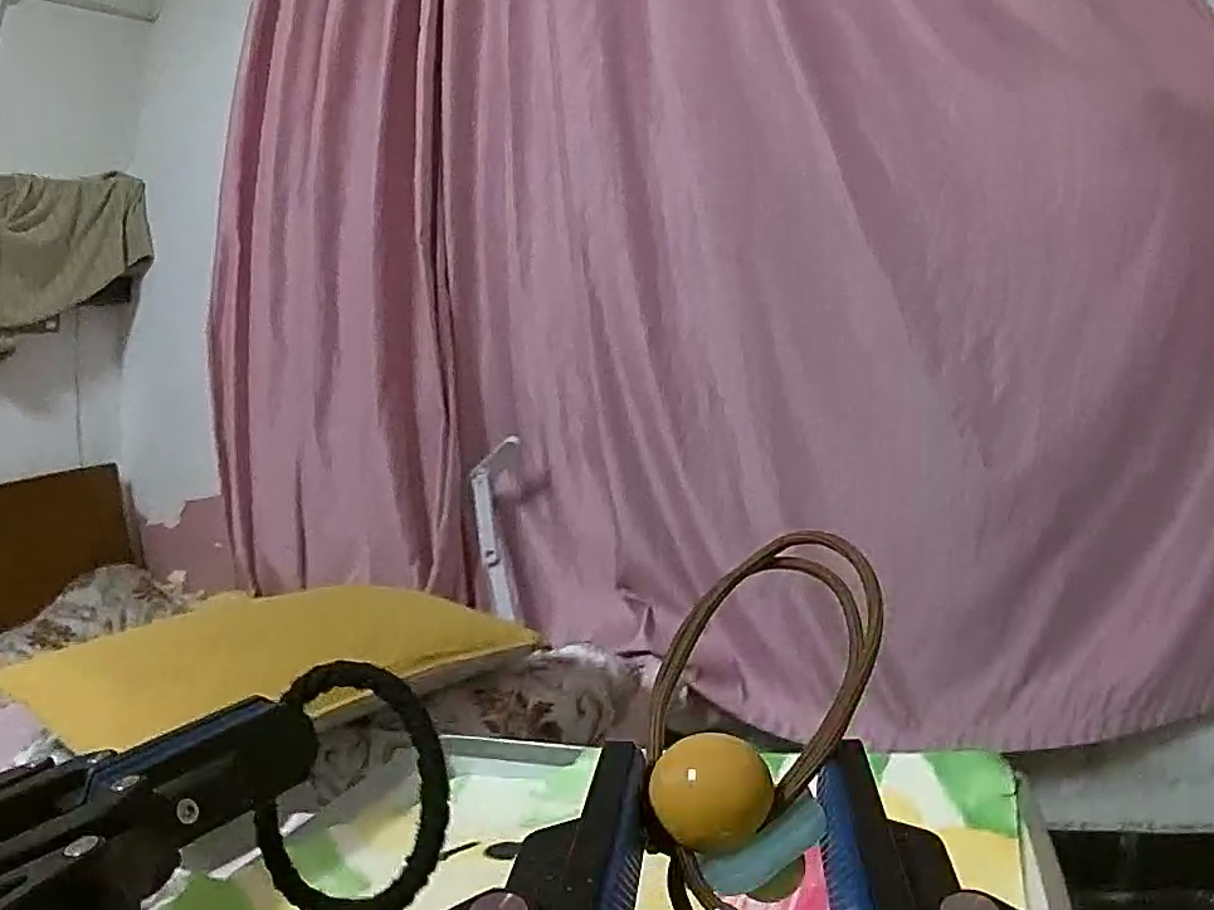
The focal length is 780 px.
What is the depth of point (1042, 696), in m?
1.246
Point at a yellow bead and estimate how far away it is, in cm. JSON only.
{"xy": [712, 784], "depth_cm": 10.9}
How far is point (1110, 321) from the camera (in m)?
1.051
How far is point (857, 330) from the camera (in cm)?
119.6
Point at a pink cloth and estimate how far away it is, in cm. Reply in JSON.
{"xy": [732, 113], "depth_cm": 117.1}
